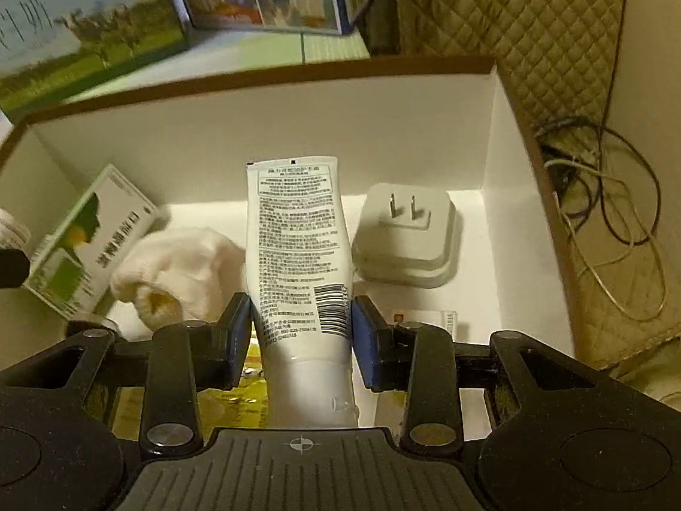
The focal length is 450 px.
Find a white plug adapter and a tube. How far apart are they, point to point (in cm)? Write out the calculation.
White plug adapter: pixel (406, 231), depth ≈ 27.4 cm
Tube: pixel (296, 242), depth ≈ 16.4 cm
Gap in the image plane ≈ 6.7 cm
Depth gap = 27.4 - 16.4 = 11.0 cm
Distance = √(gap in the image plane² + depth gap²) = √(6.7² + 11.0²) = 12.9 cm
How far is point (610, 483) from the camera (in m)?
0.040
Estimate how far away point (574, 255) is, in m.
0.597
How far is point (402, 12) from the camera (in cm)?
55.1
